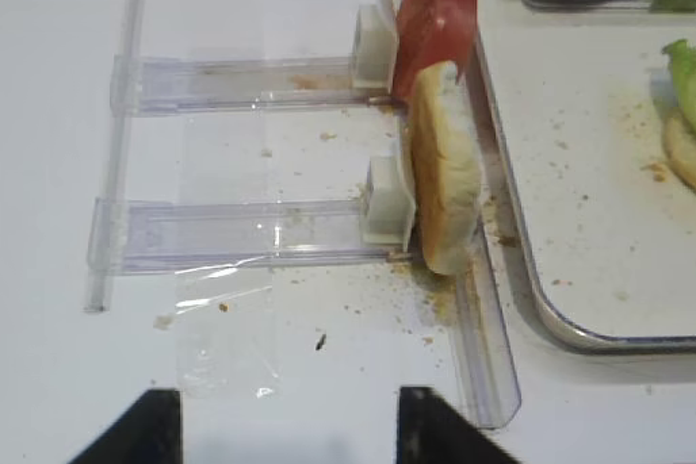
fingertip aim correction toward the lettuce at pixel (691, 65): 8 in to the right and 2 in up
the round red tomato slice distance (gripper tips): 10 in
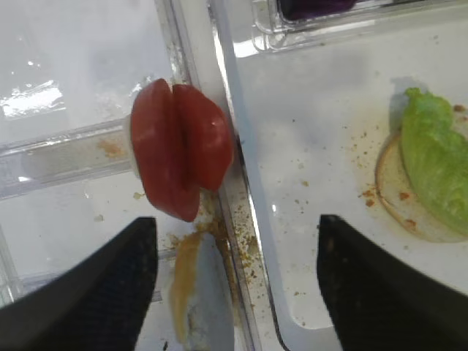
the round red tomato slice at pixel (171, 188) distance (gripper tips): 3 in
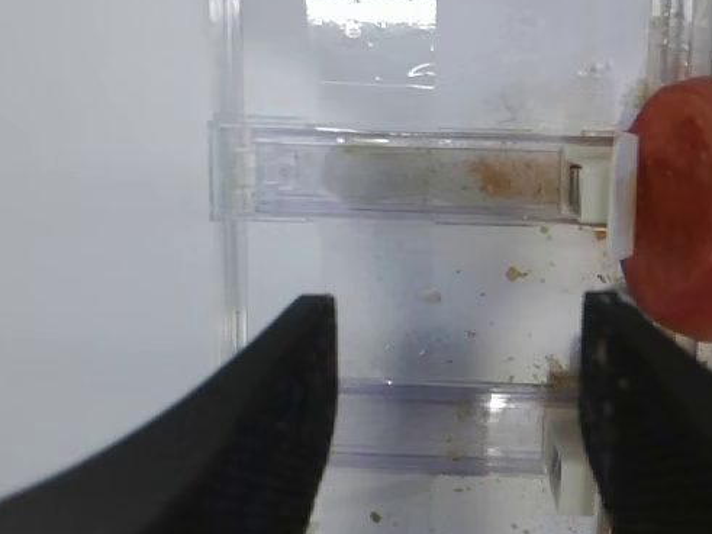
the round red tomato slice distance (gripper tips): 5 in
